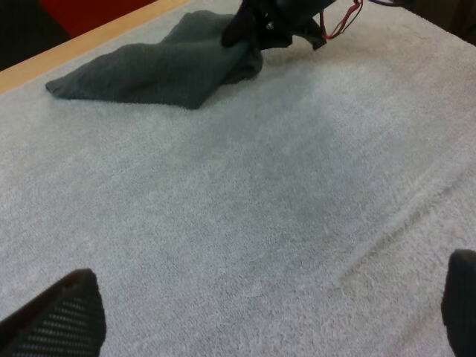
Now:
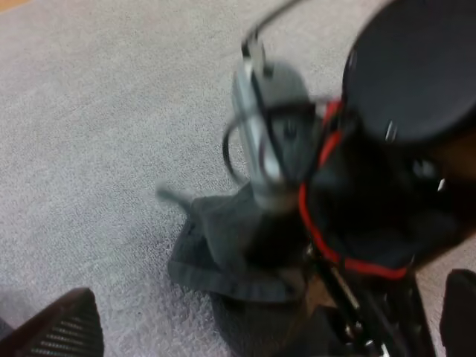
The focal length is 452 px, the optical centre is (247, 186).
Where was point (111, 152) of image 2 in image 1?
[152, 219]
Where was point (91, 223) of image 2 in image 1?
[137, 297]
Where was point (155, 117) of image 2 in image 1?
[194, 177]
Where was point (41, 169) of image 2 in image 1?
[84, 241]
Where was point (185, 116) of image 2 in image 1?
[225, 174]
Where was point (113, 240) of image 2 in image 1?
[160, 315]
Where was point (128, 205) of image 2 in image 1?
[173, 275]
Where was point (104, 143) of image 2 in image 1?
[145, 210]
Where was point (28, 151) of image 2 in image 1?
[70, 223]
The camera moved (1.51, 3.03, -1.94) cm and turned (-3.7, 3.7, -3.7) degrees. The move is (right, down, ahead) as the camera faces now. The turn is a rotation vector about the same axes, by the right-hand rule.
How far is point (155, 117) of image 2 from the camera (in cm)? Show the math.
Match in image 1: (194, 177)
Lens distortion: small
Corrected for the turn = (194, 177) rotated by (3.7, -3.7, 3.7) degrees = (166, 143)
Parallax in y = 143 - 117 = 26 px
Pixels from centre = 143 - 186 = -43 px
Depth = (focal length * move down - pixels from centre * move ahead) / parallax = (452 * 3.03 - (-43) * (-1.94)) / 26 = (1369.56 - 83.42) / 26 = 1286.14 / 26 = 49.5 cm
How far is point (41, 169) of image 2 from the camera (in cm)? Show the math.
Match in image 1: (84, 241)
Lens distortion: small
Corrected for the turn = (84, 241) rotated by (3.7, -3.7, 3.7) degrees = (49, 201)
Parallax in y = 201 - 169 = 32 px
Pixels from centre = 201 - 186 = 15 px
Depth = (focal length * move down - pixels from centre * move ahead) / parallax = (452 * 3.03 - 15 * (-1.94)) / 32 = (1369.56 - (-29.1)) / 32 = 1398.66 / 32 = 43.7 cm
